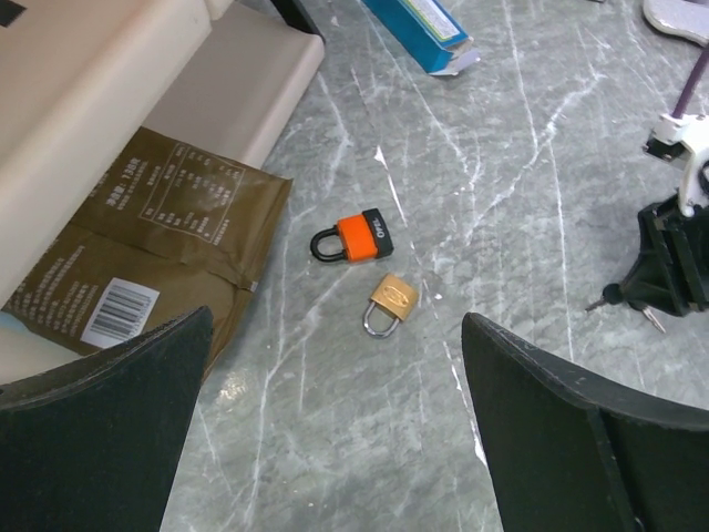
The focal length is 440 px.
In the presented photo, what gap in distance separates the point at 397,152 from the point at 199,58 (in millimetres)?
220

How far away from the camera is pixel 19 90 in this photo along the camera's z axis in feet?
0.507

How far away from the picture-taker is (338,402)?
1.180ft

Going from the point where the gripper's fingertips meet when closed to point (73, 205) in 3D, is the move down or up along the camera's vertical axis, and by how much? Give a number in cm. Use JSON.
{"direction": "up", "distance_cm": 4.1}

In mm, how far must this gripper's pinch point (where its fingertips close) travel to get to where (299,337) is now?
231

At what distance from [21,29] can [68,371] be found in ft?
0.498

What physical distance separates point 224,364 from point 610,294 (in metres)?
0.393

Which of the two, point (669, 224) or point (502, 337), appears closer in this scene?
point (502, 337)

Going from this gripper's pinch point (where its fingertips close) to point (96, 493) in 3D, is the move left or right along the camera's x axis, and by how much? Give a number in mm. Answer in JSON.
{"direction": "left", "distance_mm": 44}

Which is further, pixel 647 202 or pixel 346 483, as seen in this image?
pixel 647 202

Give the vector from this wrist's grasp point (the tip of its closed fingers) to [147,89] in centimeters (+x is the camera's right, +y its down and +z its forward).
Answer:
(-8.0, -9.3, 3.0)

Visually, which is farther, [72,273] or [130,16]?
[72,273]

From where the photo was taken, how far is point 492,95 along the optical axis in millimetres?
530

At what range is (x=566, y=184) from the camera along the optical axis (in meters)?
0.501

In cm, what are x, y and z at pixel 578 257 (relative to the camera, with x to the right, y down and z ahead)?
(24.4, -1.2, 46.6)

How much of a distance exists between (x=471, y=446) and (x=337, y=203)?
0.829ft

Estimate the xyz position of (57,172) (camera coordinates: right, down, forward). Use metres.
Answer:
(-0.105, -0.034, 0.152)

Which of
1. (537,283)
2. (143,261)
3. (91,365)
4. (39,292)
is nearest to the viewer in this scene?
(91,365)

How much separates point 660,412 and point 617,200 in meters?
0.526

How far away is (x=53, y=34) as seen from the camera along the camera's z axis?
0.166 metres

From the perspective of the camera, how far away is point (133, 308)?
296 mm

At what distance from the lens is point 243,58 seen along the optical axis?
1.434 feet

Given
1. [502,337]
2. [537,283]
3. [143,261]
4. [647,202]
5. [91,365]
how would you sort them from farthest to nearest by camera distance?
[647,202]
[537,283]
[143,261]
[502,337]
[91,365]

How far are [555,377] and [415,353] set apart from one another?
305 mm

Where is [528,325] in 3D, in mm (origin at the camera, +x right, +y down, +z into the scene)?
(172, 55, 423)

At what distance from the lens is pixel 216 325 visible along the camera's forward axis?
1.042 feet

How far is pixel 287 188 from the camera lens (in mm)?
369
